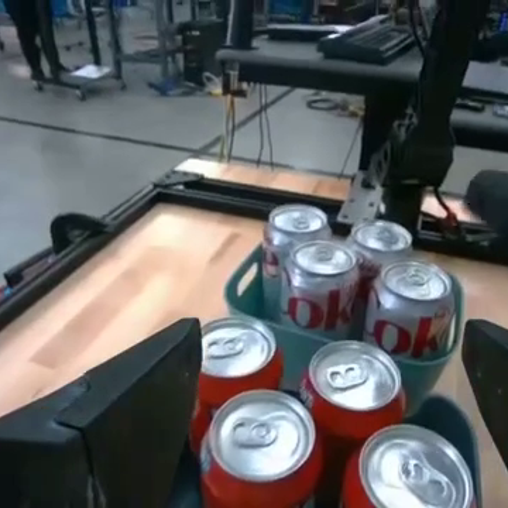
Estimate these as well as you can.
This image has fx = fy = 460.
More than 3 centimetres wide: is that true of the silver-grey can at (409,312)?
Yes
